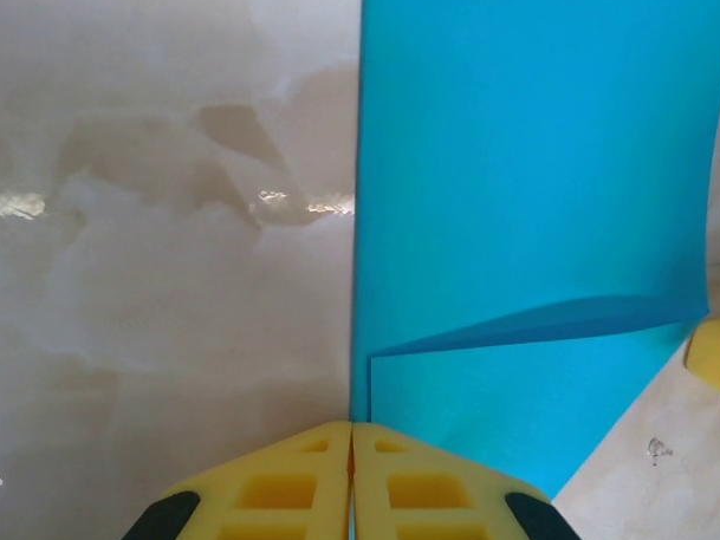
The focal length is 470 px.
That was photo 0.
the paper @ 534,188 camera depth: 10.2 cm
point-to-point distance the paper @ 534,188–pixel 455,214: 2.1 cm
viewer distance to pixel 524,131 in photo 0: 9.9 cm
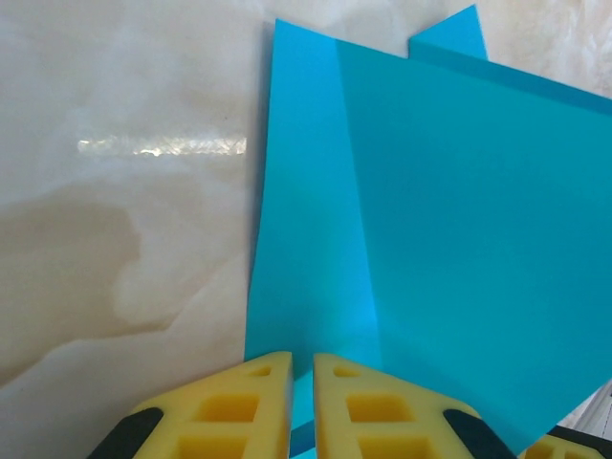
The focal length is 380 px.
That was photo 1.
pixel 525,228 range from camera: 7.0 cm
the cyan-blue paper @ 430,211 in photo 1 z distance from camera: 8.2 cm
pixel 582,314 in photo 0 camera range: 11.5 cm
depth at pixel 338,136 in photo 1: 8.4 cm
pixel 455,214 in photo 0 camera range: 9.6 cm
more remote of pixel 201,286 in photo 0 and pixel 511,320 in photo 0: pixel 511,320 in photo 0
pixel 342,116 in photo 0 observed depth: 8.3 cm
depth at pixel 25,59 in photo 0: 6.4 cm
